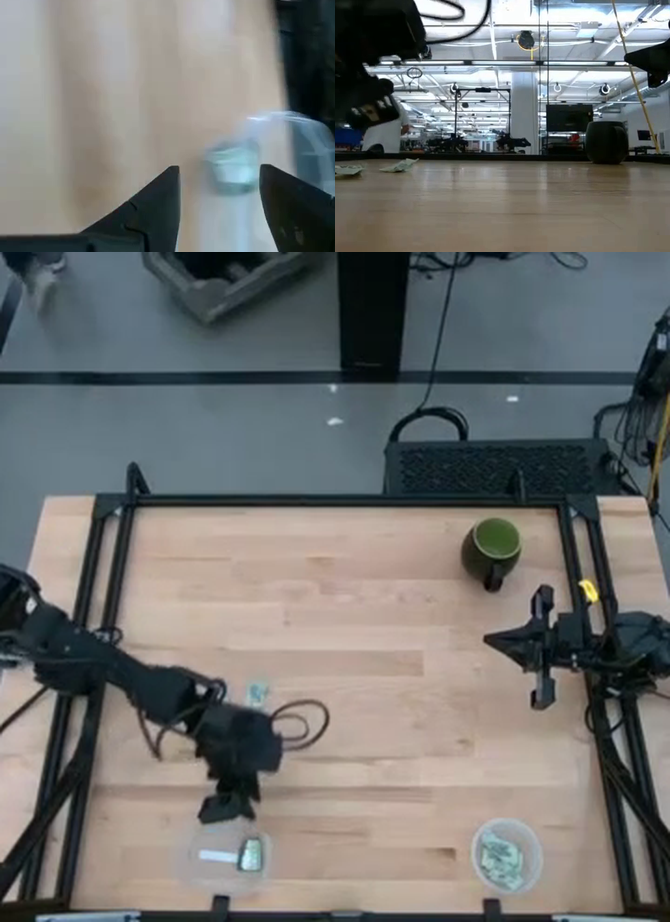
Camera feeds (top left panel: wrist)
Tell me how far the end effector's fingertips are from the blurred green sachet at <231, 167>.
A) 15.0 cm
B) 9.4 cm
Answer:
B) 9.4 cm
